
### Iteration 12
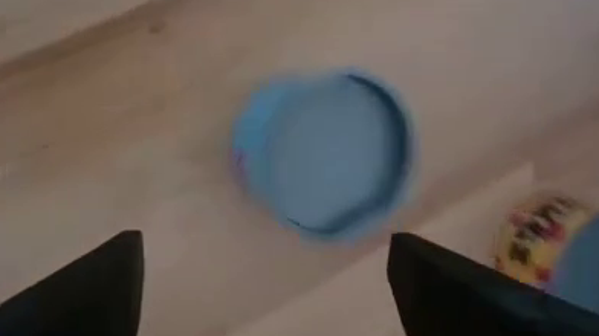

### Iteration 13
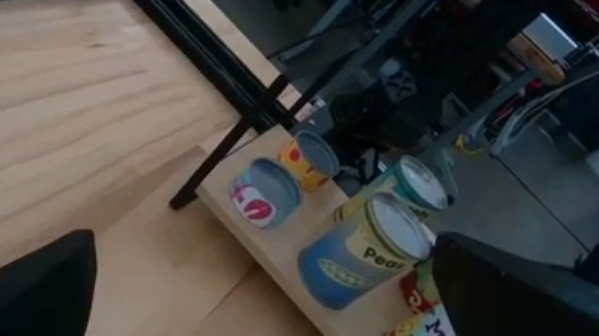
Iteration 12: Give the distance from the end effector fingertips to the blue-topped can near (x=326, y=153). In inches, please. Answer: My estimate: 4.6 inches.
